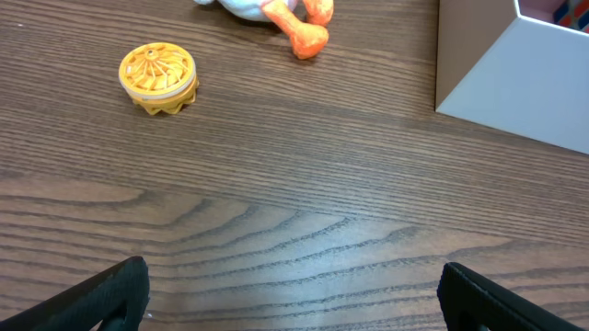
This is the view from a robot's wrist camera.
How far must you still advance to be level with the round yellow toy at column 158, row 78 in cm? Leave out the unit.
13.6
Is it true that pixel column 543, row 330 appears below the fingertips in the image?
yes
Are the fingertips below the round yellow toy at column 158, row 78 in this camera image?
yes
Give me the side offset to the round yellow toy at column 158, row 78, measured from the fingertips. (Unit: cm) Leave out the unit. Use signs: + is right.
-9.3
